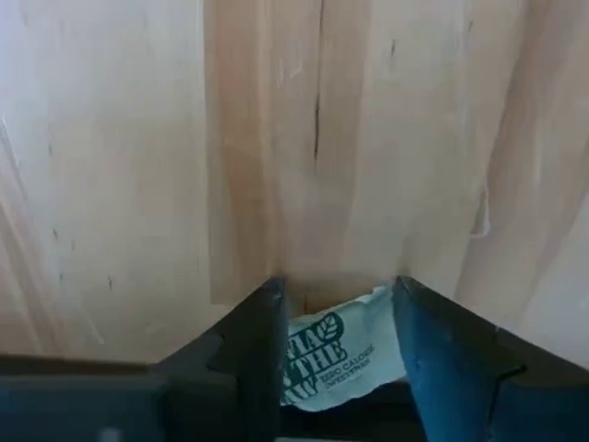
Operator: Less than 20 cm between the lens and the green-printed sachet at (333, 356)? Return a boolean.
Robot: true
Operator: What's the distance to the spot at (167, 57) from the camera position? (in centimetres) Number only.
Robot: 7.9
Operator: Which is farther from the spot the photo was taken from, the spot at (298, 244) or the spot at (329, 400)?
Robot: spot at (329, 400)
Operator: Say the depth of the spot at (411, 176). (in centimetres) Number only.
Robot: 9.2
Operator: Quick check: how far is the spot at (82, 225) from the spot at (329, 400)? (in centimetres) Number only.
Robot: 8.9
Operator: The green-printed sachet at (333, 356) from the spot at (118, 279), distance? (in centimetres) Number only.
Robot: 6.6
